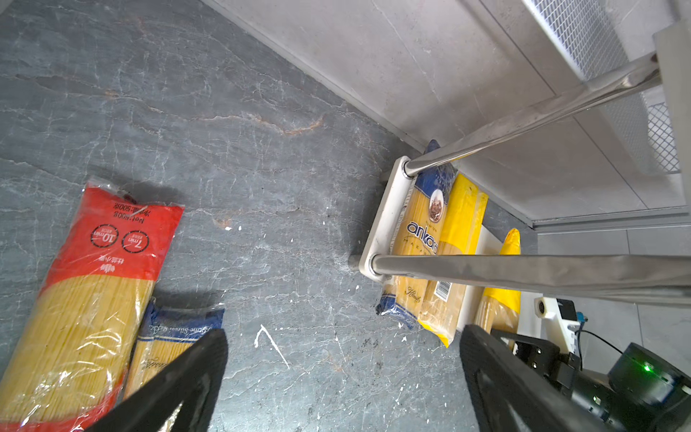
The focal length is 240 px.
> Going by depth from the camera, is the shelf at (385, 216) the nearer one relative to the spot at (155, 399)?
no
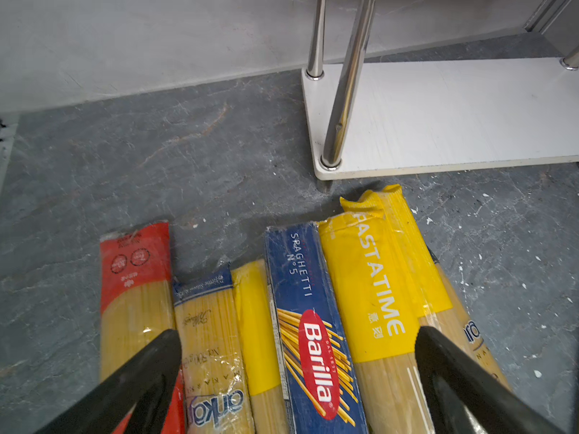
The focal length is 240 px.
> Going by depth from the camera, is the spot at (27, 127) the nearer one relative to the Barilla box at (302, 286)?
no
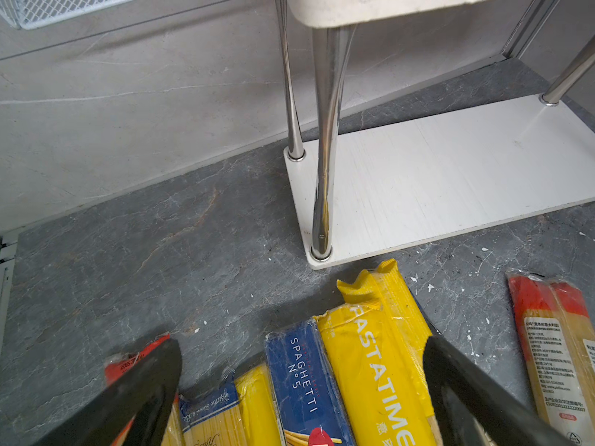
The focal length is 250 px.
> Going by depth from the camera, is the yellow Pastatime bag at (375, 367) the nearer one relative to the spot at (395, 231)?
yes
